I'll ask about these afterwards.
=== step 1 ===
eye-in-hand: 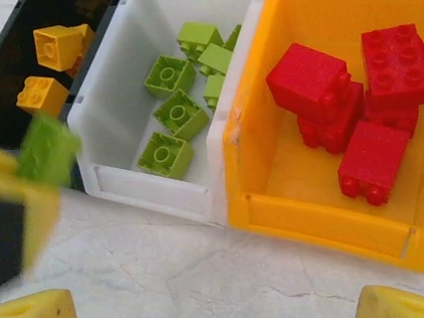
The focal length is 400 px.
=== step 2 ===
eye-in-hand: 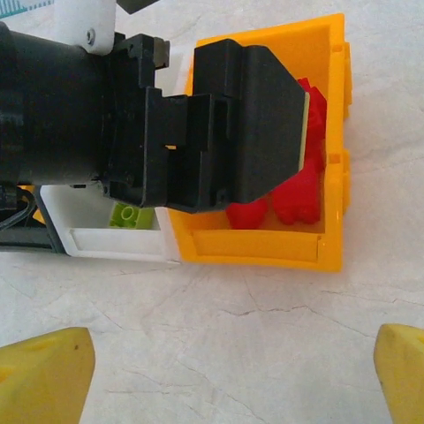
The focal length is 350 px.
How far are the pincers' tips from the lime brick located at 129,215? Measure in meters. 0.255
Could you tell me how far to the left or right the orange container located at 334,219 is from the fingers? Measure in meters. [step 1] right: 0.069
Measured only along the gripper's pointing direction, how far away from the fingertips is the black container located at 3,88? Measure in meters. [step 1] 0.276
